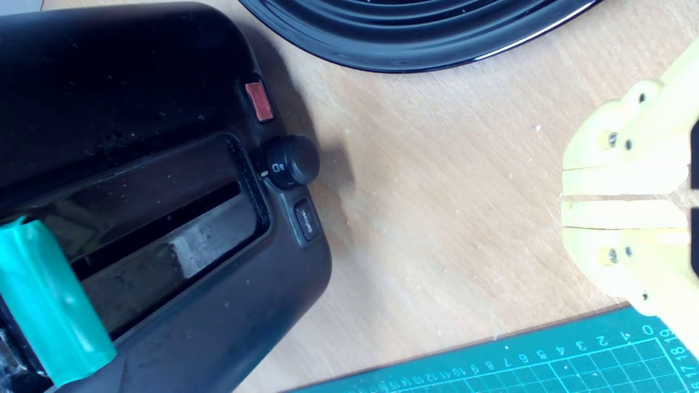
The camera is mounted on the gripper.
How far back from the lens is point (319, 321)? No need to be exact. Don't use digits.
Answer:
Four hundred seventeen millimetres
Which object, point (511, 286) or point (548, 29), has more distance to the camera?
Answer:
Point (511, 286)
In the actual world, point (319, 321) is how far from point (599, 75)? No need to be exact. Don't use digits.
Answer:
Three hundred eighteen millimetres
